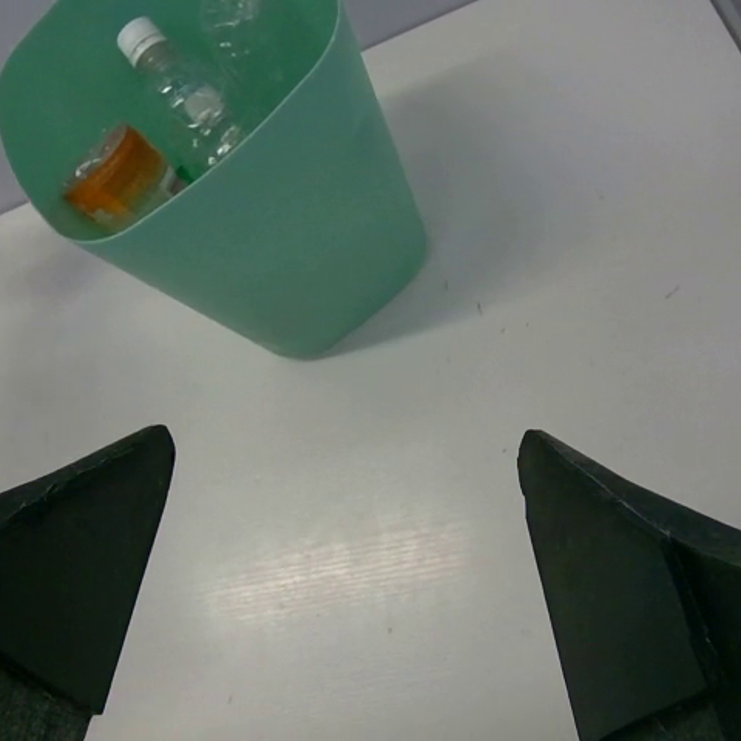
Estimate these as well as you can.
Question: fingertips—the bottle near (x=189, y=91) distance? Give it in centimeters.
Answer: 40

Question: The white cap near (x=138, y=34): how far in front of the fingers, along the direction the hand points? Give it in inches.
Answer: 14

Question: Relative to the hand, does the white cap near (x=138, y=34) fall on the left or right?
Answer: left

